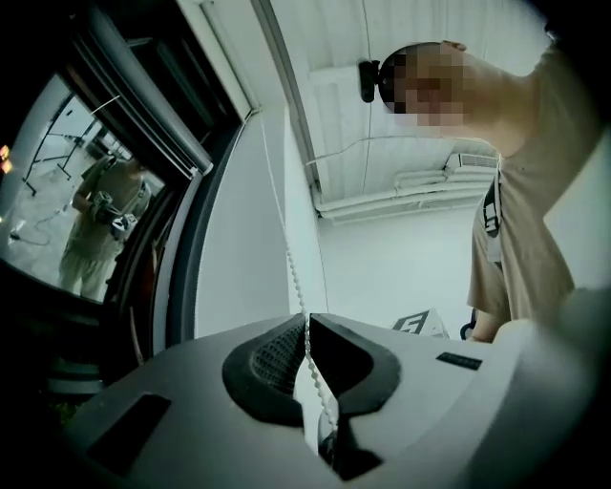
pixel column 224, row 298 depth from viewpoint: 26.7 cm.
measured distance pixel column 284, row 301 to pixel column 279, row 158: 40.5 cm.
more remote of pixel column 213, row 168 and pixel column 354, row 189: Pixel column 354, row 189.
